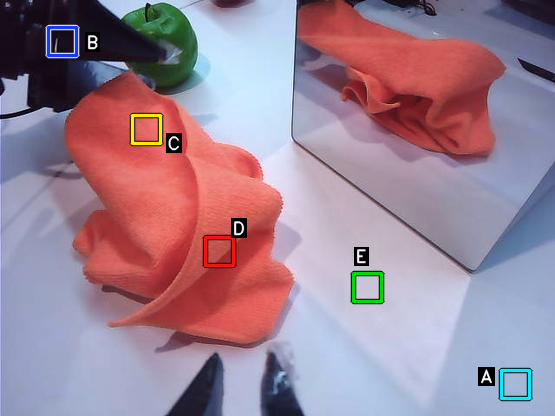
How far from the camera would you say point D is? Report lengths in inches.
Point D sits about 9.2 inches away.
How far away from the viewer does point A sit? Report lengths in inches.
It's about 9.5 inches away.
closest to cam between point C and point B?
Point B is nearer the lens.
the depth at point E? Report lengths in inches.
The camera is 11.2 inches from point E.
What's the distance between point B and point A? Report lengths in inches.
Straight line: 14.5 inches.
